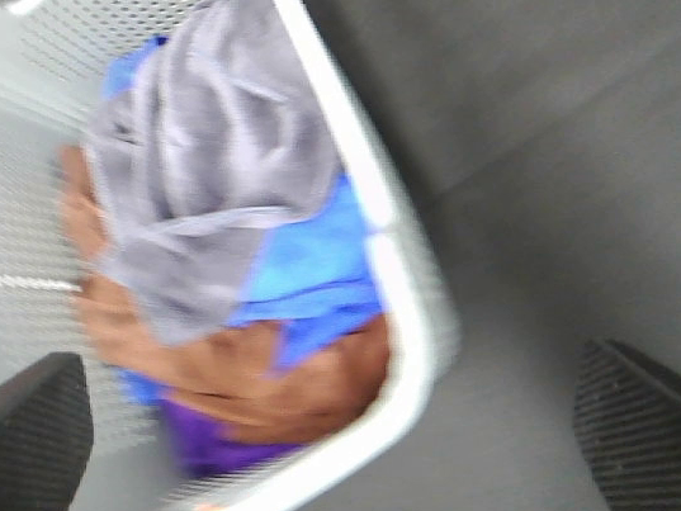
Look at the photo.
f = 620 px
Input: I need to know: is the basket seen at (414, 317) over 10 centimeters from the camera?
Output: yes
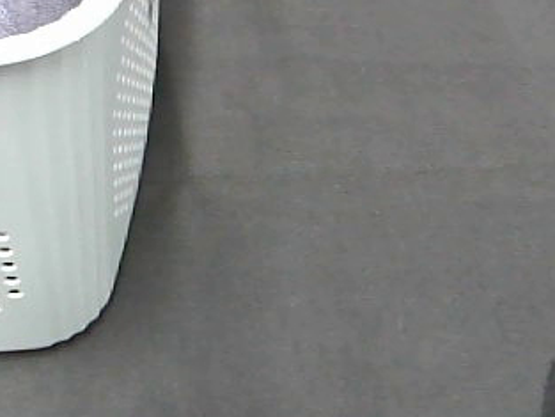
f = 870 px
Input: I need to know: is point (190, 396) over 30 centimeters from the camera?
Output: yes
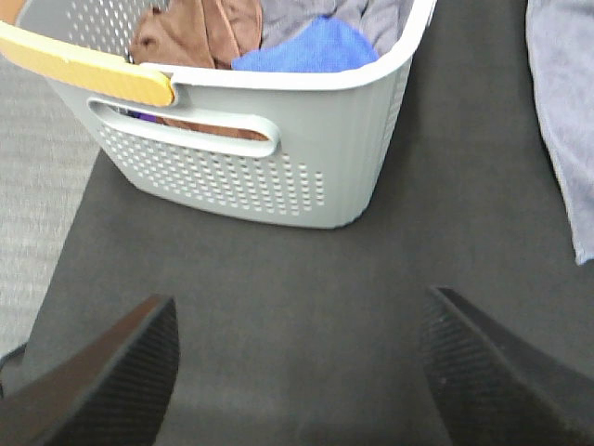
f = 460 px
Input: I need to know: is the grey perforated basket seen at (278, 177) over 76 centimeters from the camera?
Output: no
